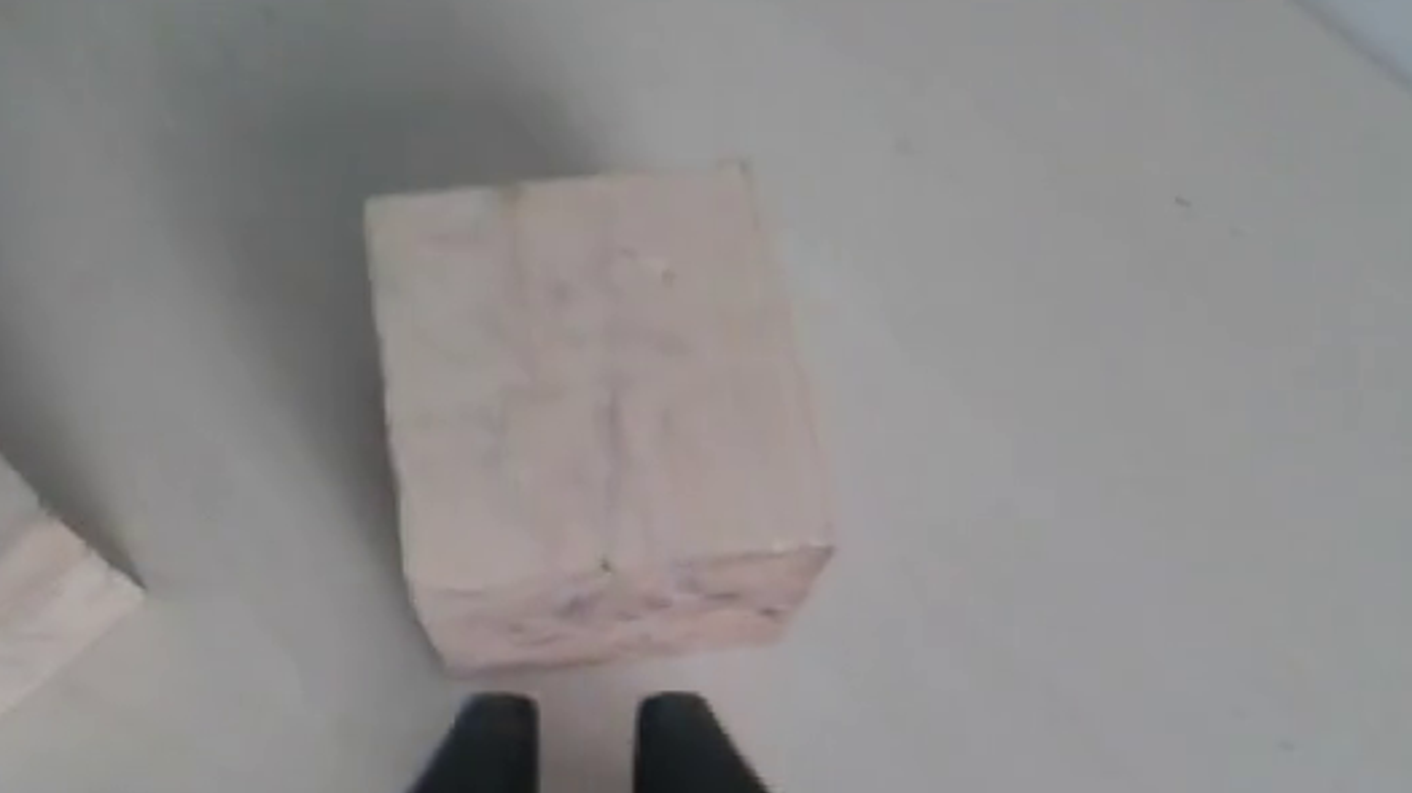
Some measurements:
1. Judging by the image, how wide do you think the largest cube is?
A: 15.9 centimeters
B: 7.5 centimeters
B
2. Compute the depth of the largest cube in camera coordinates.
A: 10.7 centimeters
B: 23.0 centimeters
B
